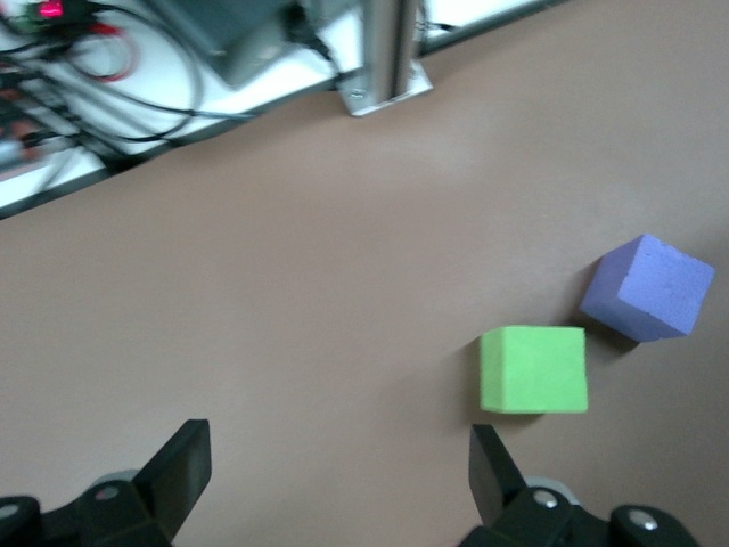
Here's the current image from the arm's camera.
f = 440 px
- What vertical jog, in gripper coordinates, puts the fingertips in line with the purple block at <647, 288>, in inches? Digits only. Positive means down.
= -1.6
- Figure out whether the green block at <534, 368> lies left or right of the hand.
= right
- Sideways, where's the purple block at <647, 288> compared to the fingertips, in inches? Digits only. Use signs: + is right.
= +8.7
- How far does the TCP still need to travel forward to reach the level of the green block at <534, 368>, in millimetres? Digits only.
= 150
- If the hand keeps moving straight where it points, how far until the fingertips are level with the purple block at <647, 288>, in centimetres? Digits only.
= 17.0
